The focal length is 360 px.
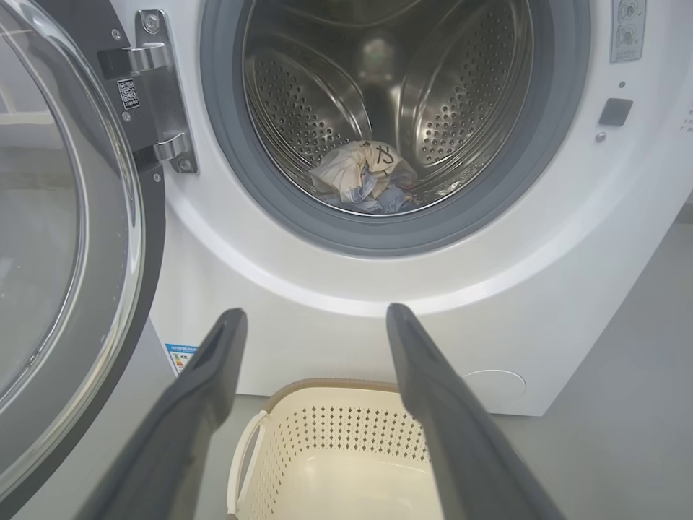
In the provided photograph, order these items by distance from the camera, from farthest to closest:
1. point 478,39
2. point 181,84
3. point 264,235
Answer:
point 478,39, point 264,235, point 181,84

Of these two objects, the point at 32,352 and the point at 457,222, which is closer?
the point at 32,352

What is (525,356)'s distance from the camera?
45.7cm

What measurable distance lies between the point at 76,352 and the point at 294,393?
0.267m

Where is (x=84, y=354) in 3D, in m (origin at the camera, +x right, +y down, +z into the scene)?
(-0.158, 0.057, 0.202)

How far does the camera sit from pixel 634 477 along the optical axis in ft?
1.615

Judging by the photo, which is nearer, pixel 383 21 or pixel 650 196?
pixel 650 196

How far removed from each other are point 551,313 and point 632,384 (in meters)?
0.366

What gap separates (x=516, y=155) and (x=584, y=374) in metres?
0.493

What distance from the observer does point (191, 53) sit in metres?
0.278

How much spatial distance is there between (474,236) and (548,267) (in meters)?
0.081

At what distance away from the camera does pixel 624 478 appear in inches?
19.34

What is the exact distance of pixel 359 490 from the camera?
46.5 centimetres

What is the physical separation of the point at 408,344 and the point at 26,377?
261 mm

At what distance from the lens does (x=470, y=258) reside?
1.299 feet

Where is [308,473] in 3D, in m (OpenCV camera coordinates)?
(-0.052, 0.288, 0.475)

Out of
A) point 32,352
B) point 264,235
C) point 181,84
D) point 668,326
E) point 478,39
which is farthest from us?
point 668,326

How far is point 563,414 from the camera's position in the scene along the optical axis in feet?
1.863

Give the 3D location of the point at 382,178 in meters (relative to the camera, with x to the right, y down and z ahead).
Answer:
(0.051, -0.116, 0.507)

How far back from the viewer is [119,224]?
204 millimetres

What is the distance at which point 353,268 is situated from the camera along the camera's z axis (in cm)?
41.1

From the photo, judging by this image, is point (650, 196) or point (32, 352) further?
point (650, 196)

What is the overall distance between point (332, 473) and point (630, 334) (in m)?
0.646
